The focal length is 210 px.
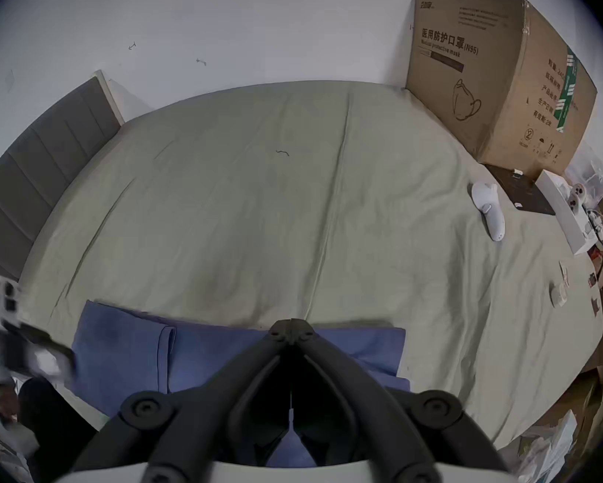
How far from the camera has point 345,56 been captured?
2.129ft

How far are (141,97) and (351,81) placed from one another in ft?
3.466

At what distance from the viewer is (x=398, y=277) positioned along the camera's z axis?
9.94 inches

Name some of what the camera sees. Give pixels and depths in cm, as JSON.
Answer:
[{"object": "shirt", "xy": [209, 352], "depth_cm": 19.9}]

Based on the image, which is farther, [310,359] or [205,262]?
[205,262]

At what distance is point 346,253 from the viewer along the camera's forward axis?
0.275 metres

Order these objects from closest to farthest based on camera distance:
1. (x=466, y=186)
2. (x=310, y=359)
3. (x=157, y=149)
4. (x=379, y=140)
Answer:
(x=310, y=359), (x=466, y=186), (x=379, y=140), (x=157, y=149)

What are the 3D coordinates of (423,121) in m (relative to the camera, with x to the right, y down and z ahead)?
(0.379, -0.362, 0.508)

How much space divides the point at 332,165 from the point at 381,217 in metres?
0.142

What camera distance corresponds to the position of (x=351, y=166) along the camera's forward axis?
1.225 feet

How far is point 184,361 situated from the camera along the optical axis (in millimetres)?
190

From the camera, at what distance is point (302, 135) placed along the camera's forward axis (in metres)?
0.442

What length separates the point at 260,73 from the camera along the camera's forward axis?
2.339ft

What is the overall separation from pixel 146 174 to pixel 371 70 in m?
0.957

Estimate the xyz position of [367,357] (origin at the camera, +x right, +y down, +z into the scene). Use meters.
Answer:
(0.069, 0.118, 0.189)

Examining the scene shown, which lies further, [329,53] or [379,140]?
[329,53]

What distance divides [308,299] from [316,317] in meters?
0.023

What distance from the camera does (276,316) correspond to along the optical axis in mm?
233
